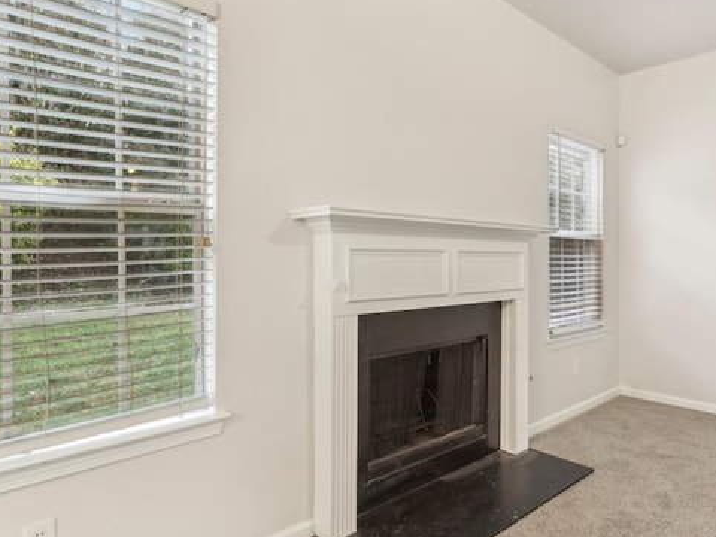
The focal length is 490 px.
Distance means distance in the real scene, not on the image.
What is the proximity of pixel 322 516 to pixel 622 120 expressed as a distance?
394cm

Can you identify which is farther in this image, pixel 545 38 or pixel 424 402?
pixel 545 38

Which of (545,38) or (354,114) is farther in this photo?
(545,38)

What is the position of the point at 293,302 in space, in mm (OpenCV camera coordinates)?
(-267, 140, 2091)

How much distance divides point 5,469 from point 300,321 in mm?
1046

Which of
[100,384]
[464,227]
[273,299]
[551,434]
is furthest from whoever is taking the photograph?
[551,434]

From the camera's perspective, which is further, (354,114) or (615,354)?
(615,354)

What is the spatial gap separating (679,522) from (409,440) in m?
1.30

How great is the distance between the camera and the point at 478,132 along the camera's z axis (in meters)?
2.89

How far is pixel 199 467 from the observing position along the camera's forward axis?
1862 millimetres

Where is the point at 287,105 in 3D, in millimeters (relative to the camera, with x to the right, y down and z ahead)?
(-289, -677, 2061)

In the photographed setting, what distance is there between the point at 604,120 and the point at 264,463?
12.2 ft

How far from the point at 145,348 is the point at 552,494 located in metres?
2.02

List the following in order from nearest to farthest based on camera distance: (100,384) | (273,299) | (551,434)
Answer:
(100,384), (273,299), (551,434)

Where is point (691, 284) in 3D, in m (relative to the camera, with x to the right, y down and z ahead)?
(2.67, 0.13, 3.77)

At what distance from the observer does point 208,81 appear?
1.87 m

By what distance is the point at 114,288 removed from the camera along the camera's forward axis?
1707 mm

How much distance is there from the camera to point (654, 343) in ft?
13.1

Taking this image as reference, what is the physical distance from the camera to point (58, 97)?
1584 millimetres

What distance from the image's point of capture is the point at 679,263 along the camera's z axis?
3.84 meters

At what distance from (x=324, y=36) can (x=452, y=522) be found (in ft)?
7.31

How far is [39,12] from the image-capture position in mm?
1544

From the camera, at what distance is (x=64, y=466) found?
1.59 m
